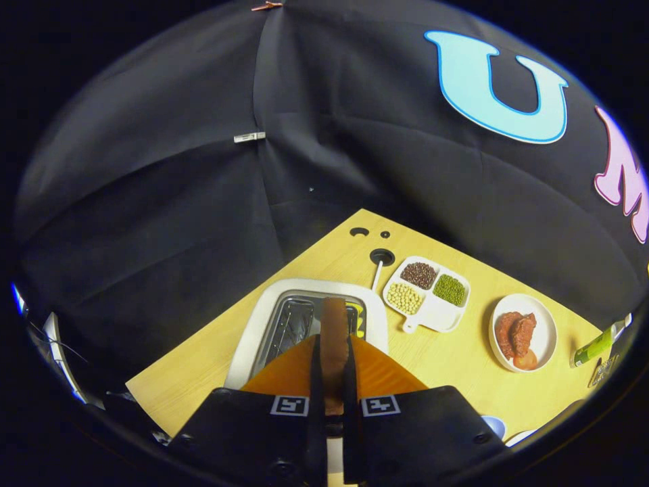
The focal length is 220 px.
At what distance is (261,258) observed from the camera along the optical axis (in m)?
0.88

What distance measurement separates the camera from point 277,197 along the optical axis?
2.633 ft

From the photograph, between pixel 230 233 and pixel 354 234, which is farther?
pixel 230 233

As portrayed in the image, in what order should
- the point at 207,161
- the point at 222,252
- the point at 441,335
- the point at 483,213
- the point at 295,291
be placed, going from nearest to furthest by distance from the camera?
the point at 295,291 → the point at 441,335 → the point at 483,213 → the point at 207,161 → the point at 222,252

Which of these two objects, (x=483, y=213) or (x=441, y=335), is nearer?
(x=441, y=335)

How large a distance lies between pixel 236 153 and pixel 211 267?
0.46 metres

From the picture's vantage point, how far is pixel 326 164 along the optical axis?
67.0 centimetres

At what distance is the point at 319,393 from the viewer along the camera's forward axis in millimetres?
73

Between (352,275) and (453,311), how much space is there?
8.32 inches

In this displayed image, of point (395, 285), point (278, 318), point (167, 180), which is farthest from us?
point (167, 180)

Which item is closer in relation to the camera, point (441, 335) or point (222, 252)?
point (441, 335)

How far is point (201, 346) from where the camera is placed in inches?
11.62

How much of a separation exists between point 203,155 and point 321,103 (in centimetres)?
38.6

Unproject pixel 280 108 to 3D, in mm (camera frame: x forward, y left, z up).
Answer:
(588, 149, 507)

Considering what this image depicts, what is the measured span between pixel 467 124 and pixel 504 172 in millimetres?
146

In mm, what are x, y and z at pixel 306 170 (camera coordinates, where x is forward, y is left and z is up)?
(729, 64, 291)

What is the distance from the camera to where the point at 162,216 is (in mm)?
516

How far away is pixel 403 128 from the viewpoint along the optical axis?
17.41 inches

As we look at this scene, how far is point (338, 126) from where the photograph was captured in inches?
21.81

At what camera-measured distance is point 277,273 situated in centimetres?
43.2

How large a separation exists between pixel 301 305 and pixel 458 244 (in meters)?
0.51

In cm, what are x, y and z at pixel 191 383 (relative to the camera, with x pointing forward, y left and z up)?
(23.4, 21.8, -24.9)

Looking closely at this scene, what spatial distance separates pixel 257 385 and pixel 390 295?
1.083 feet
